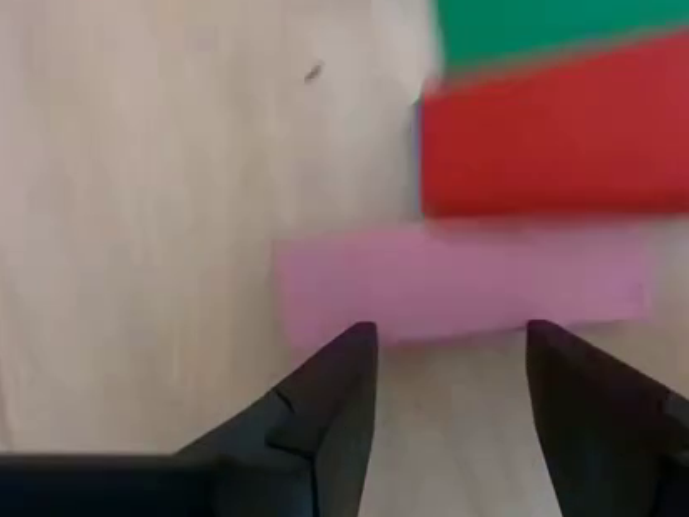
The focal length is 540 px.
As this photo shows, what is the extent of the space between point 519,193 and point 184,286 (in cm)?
8.3

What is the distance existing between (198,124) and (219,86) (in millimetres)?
11

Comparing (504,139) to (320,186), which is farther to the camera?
(320,186)

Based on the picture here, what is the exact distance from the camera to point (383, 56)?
12.4 cm

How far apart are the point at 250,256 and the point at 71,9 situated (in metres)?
0.08

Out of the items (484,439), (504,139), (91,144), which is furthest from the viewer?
(91,144)

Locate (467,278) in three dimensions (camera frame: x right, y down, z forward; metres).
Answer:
(0.028, 0.004, 0.120)

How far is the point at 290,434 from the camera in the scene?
0.06 m

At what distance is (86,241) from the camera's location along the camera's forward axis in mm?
143

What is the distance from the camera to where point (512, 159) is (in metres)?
0.10

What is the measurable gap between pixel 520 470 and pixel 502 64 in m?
0.09

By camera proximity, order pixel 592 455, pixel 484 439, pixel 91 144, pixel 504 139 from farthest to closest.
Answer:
pixel 91 144 → pixel 484 439 → pixel 504 139 → pixel 592 455

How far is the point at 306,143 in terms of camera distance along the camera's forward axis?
12.9 centimetres

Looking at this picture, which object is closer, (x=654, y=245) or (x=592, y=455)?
(x=592, y=455)

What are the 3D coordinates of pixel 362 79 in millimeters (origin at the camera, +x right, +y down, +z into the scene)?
(4, -42, 126)

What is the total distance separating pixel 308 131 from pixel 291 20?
0.03 m

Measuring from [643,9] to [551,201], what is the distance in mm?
47

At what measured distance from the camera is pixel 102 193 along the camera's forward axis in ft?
0.46

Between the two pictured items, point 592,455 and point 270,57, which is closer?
point 592,455

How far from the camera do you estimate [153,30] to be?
13.7 centimetres

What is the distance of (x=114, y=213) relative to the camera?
14.1 centimetres

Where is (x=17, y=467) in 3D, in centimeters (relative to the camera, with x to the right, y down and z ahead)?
(-2.1, 1.4, 3.8)

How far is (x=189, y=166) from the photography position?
0.446 ft
